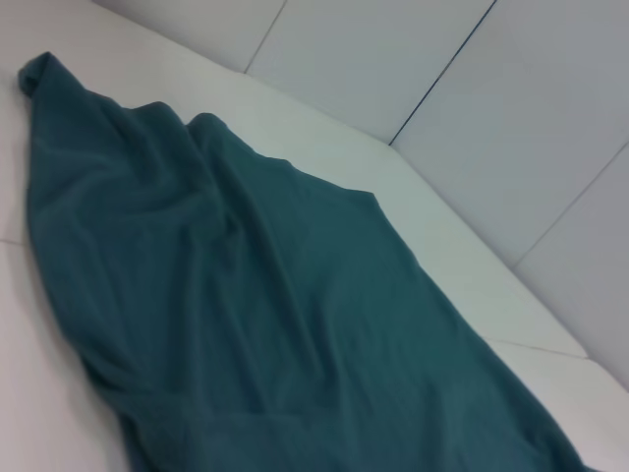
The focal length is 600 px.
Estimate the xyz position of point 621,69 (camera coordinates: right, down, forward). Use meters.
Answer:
(0.484, -0.264, 0.934)

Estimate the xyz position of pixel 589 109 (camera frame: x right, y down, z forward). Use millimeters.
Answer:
(446, -207, 962)

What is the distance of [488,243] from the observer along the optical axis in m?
1.055

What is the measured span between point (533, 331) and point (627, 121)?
14.58 inches

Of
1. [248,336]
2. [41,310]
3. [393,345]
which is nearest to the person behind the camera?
[41,310]

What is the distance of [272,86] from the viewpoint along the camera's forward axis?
104.3 cm

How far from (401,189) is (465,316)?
1.184 ft

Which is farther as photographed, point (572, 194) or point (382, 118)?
point (382, 118)

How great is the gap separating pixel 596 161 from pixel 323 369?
70.6 cm

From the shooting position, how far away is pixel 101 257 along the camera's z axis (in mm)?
387

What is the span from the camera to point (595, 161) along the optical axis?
0.943 meters

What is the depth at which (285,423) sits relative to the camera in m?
0.357

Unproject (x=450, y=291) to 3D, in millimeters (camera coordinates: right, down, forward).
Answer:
(176, 64, 743)

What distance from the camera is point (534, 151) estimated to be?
1021 mm

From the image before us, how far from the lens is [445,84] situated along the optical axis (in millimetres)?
1176

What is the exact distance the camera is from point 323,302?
1.682 ft

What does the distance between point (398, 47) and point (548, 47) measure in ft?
0.840

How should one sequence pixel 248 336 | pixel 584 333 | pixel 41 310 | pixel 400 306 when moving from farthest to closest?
pixel 584 333, pixel 400 306, pixel 248 336, pixel 41 310

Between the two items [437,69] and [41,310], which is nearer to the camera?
[41,310]

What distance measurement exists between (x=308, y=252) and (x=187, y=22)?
0.513 m

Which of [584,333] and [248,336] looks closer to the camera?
[248,336]

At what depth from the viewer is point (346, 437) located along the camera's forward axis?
0.383 meters

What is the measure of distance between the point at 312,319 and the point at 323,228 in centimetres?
18.9
